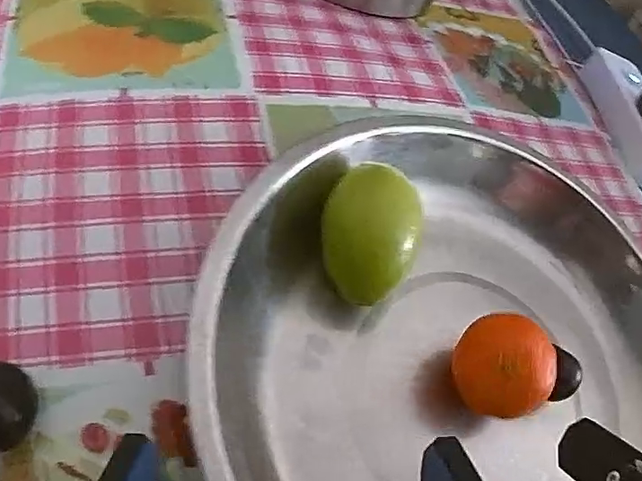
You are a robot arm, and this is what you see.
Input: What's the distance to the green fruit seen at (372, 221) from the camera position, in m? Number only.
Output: 0.193
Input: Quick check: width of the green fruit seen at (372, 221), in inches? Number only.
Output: 1.4
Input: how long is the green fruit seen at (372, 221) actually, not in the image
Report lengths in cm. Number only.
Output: 5.3
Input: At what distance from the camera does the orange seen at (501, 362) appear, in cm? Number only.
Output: 18.0
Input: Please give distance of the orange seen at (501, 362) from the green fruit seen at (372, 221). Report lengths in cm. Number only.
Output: 6.8
